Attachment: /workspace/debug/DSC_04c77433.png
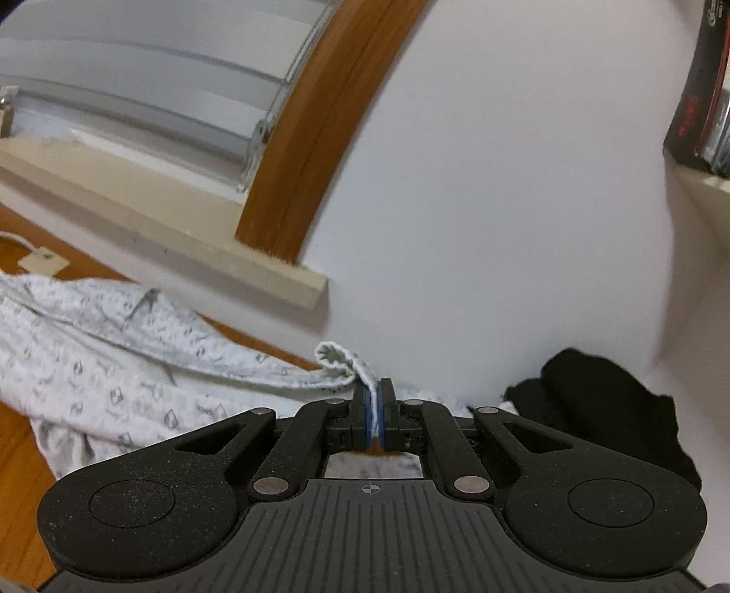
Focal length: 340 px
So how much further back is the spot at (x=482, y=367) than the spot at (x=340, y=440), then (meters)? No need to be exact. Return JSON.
{"answer_m": 0.34}
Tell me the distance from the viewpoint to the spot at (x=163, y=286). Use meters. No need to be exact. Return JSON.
{"answer_m": 0.39}
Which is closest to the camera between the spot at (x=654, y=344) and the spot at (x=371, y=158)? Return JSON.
{"answer": "spot at (x=371, y=158)"}
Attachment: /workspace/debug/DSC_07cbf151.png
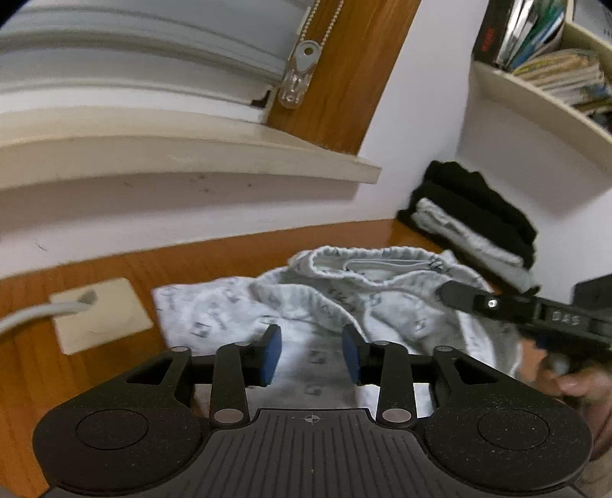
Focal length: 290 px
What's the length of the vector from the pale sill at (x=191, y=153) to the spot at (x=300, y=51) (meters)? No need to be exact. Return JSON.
{"answer_m": 0.21}
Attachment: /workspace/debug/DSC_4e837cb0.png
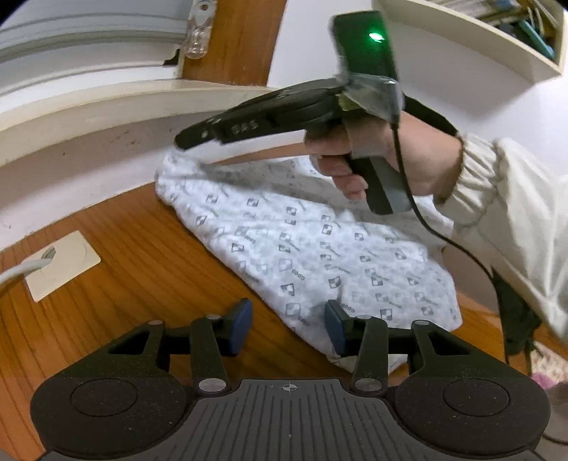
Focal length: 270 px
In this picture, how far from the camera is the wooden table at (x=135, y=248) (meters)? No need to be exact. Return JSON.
{"answer_m": 0.19}
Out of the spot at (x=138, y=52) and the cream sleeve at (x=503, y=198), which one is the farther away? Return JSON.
{"answer": "spot at (x=138, y=52)"}
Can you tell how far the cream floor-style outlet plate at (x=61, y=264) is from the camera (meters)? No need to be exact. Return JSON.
{"answer_m": 0.15}
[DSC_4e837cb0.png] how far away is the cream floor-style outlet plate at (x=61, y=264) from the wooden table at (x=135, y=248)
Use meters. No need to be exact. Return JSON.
{"answer_m": 0.07}
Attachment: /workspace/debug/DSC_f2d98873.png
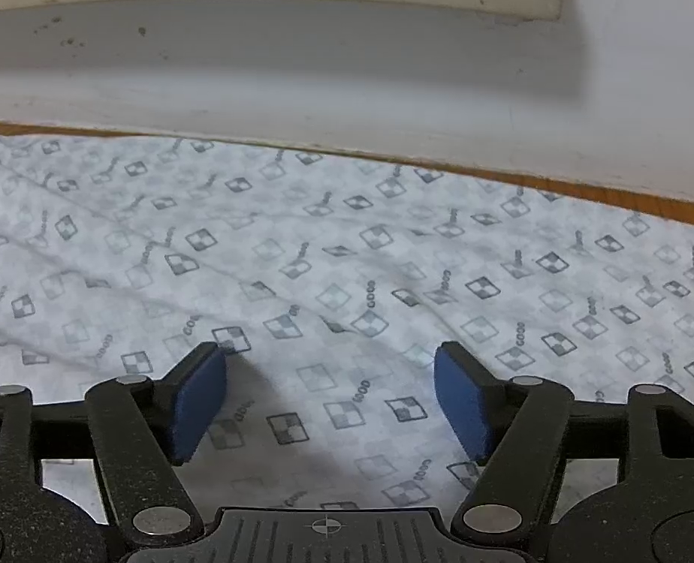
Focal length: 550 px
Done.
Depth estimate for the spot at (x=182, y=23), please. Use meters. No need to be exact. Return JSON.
{"answer_m": 0.26}
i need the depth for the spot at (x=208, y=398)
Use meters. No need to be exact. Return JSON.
{"answer_m": 0.13}
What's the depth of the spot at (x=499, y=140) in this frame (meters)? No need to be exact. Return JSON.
{"answer_m": 0.26}
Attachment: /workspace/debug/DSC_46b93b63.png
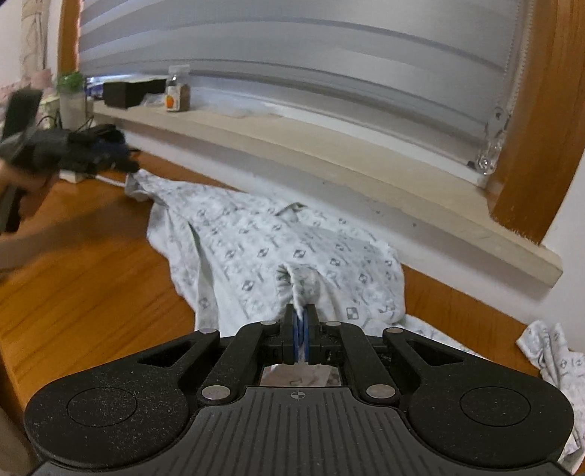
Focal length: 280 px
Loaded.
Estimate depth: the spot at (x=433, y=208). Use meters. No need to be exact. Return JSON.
{"answer_m": 0.27}
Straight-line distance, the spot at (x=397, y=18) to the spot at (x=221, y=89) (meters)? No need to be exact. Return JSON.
{"answer_m": 0.36}
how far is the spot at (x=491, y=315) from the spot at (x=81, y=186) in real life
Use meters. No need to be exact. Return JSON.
{"answer_m": 0.69}
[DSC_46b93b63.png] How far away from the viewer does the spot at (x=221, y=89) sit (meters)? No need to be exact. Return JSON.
{"answer_m": 0.50}
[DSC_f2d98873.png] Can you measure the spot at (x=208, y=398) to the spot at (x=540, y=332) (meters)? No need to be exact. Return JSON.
{"answer_m": 0.10}
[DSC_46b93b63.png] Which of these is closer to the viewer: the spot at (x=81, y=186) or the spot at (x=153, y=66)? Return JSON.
{"answer": "spot at (x=81, y=186)"}
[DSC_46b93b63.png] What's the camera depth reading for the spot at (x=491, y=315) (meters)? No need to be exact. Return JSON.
{"answer_m": 0.29}
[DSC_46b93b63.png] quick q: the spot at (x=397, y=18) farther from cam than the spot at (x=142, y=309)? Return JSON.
{"answer": true}
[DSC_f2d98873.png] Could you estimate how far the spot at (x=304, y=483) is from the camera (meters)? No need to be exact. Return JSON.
{"answer_m": 0.14}
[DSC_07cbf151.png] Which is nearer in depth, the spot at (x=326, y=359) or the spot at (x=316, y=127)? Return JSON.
{"answer": "spot at (x=326, y=359)"}
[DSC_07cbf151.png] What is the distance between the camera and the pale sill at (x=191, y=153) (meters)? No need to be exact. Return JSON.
{"answer_m": 0.17}
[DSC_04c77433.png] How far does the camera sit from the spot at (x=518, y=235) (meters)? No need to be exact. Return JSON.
{"answer_m": 0.36}
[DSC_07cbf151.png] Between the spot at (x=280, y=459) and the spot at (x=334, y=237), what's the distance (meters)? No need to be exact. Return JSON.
{"answer_m": 0.37}
